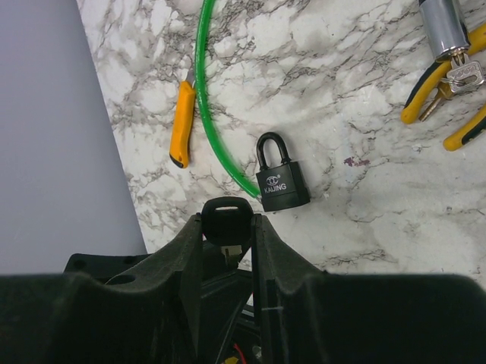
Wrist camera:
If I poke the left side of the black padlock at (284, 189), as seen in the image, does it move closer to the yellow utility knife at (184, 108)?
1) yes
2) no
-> 2
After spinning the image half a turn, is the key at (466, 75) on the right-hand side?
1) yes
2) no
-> 2
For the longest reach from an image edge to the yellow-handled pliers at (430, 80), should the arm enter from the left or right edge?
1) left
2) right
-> 1
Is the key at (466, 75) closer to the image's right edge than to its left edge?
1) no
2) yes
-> 2
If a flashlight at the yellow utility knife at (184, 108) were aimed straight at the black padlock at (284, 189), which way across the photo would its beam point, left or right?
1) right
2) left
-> 1
